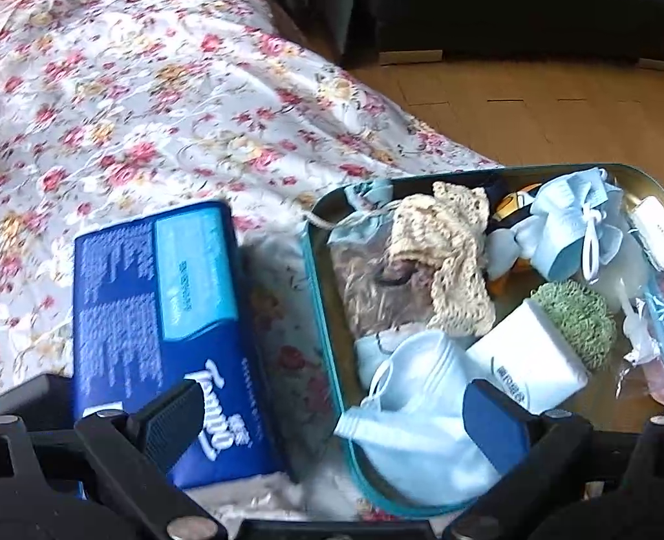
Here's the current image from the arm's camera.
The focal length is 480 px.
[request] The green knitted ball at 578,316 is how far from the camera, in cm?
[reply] 24.7
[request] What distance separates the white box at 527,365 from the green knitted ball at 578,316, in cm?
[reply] 5.4
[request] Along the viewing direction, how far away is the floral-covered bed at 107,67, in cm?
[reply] 46.3
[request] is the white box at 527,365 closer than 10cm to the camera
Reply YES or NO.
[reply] NO.
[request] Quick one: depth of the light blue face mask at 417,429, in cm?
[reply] 20.6
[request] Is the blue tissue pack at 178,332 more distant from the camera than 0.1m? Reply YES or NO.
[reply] YES.
